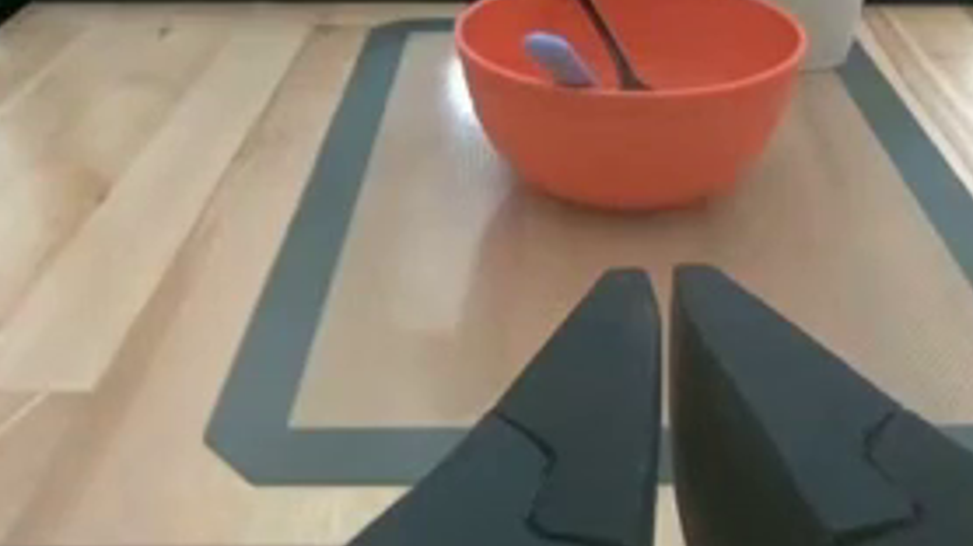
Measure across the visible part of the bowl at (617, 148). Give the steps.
True size: about 12.9 cm
Edges: (470, 94), (792, 94)
Size in pixels = 792 - 470 = 322 px
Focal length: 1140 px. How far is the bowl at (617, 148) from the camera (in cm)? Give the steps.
Depth = focal length * true size / size in pixels = 1140 * 12.9 / 322 = 45.7 cm
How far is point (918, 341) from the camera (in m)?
0.403
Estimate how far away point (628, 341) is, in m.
0.085
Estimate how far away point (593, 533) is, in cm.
5.9
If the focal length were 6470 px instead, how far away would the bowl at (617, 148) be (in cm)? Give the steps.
Depth = focal length * true size / size in pixels = 6470 * 12.9 / 322 = 259.2 cm
